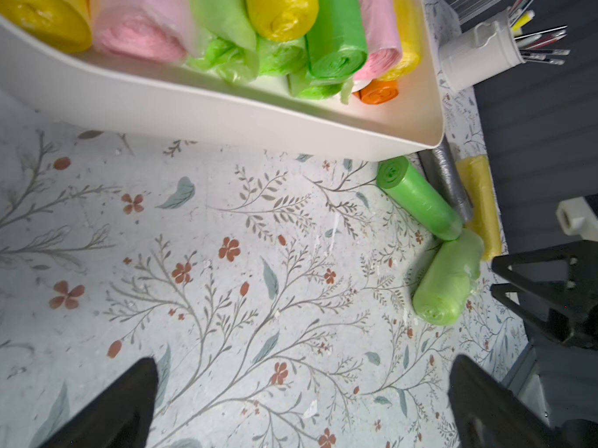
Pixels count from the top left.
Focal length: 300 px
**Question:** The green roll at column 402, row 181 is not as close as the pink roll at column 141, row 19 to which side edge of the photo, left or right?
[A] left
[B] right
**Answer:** [A]

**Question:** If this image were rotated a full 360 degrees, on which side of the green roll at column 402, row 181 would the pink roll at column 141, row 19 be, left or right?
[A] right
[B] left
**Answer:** [B]

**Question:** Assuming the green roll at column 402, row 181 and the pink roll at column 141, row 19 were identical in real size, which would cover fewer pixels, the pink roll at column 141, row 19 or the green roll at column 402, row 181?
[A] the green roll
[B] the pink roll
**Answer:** [A]

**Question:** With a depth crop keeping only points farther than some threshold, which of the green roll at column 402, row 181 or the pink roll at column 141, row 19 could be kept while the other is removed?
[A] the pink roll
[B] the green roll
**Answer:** [B]

